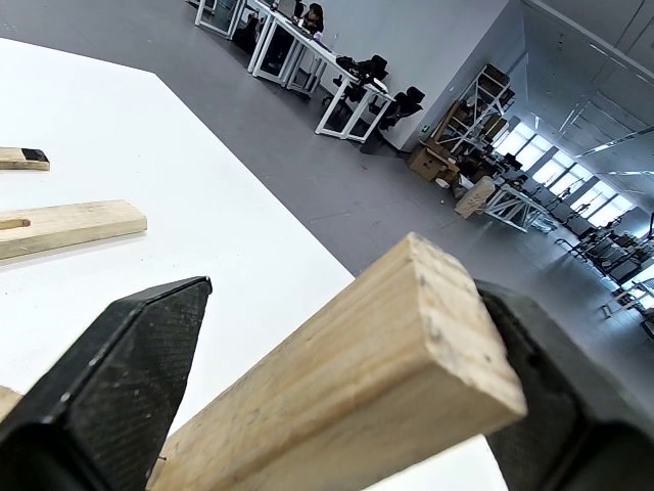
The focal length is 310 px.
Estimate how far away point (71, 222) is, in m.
0.27
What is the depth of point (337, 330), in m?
0.07
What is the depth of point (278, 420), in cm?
6.2
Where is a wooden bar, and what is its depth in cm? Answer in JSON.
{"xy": [395, 373], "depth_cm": 4.8}
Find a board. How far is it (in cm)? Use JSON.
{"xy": [39, 229], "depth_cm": 24.5}
